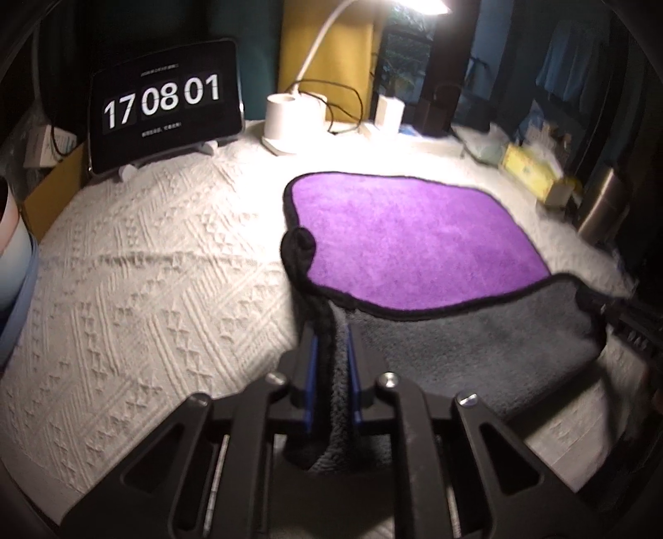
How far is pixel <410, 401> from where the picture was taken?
6.7 centimeters
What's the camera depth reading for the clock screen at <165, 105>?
25.5 centimeters
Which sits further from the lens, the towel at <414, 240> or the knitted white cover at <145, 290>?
the towel
